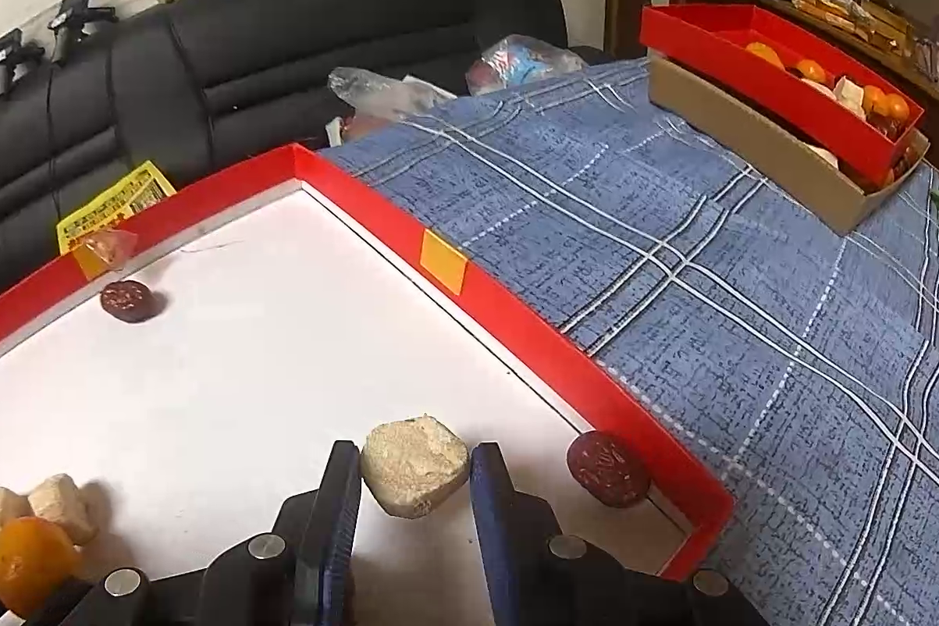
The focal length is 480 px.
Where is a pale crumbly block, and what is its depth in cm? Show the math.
Pixel: (414, 477)
Opposite edges: (372, 496), (449, 430)
Apparent span = √((449 - 372)² + (496 - 430)²) = 101 px
Actual span ≈ 2.6 cm
Distance from the camera = focal length × actual span / apparent span = 480 × 2.6 / 101 = 12.4 cm
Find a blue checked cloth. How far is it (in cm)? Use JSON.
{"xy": [771, 319], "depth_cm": 17.9}
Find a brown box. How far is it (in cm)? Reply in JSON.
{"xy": [748, 136], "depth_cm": 25.5}
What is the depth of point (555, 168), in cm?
26.5
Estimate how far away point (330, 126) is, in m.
0.80
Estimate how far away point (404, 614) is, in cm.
12.1
